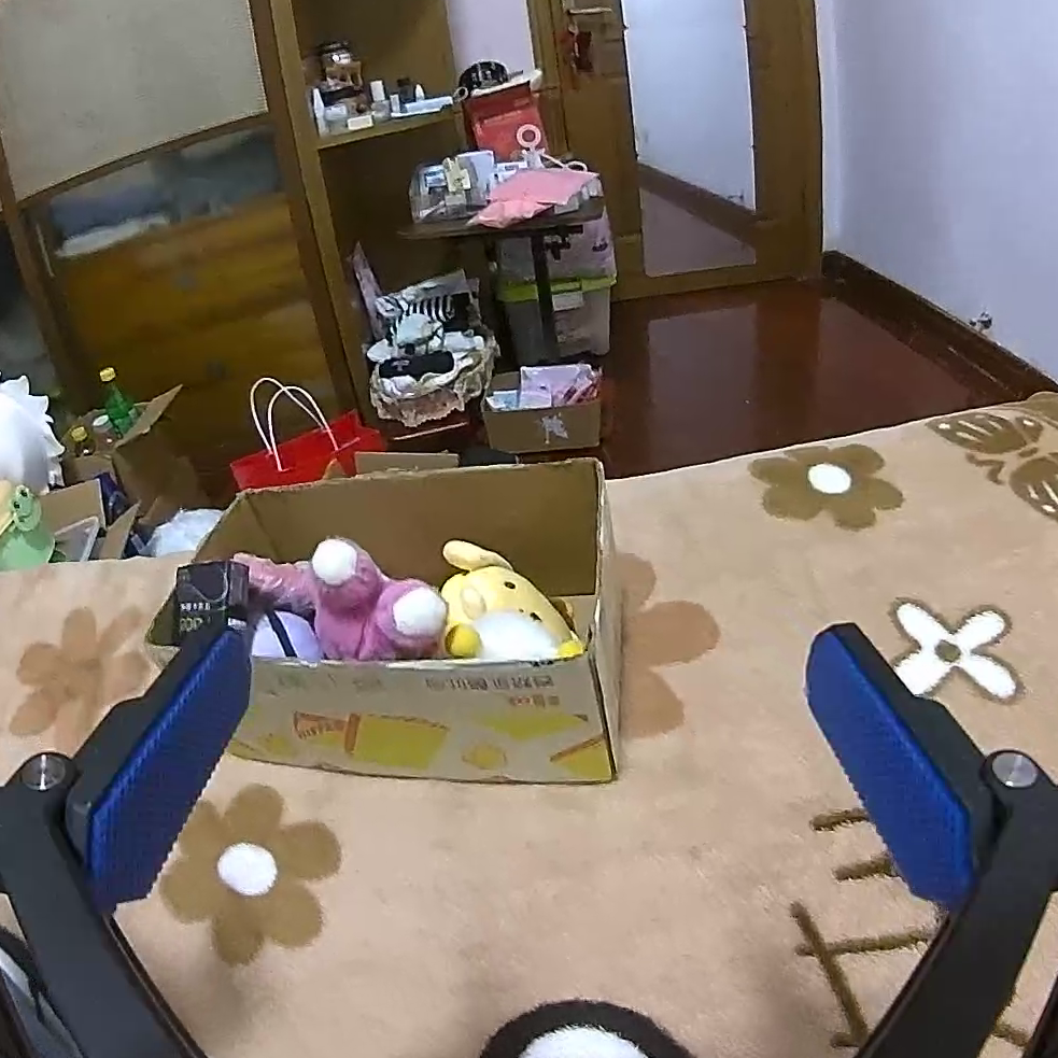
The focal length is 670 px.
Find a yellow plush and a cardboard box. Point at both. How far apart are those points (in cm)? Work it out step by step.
Yellow plush: at (498, 615), depth ≈ 31.6 cm
Cardboard box: at (576, 425), depth ≈ 133.1 cm
Offset in the image plane ≈ 15.5 cm
Depth offset = 133.1 − 31.6 = 101.5 cm
Total distance = √(offset in the image plane² + depth offset²) = √(15.5² + 101.5²) = 102.7 cm
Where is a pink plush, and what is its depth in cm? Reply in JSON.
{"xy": [367, 615], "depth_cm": 27.2}
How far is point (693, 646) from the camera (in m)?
0.38
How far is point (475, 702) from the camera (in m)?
0.28
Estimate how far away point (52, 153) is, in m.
1.04
